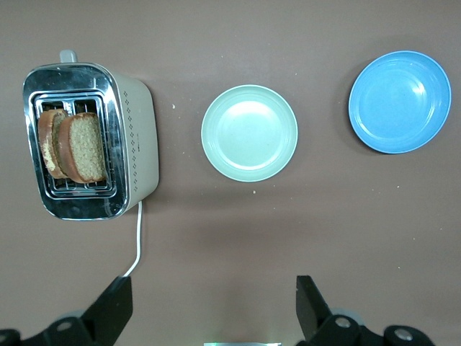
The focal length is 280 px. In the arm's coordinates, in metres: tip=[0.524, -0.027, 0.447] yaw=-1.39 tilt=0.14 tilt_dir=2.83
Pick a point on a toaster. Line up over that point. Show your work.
Toaster: pixel (137, 122)
Where the gripper would land: (241, 160)
Error right in the image ≈ -0.180 m
Error up in the image ≈ 0.088 m
Image right, in the arm's axes = (cos(yaw), sin(yaw)) = (cos(-1.39), sin(-1.39)) = (0.180, -0.984)
Image up, in the arm's axes = (-sin(yaw), cos(yaw)) = (0.984, 0.180)
Move = error right · image right + error up · image up = -0.180 · (0.180, -0.984) + 0.088 · (0.984, 0.180) = (0.054, 0.193) m
New position = tip + move = (0.524, -0.027) + (0.054, 0.193) = (0.578, 0.166) m
Distance to move = √(0.054² + 0.193²) = 0.200 m
Lined up before moving (within 0.02 m)? 0.200 ≥ 0.02, so no
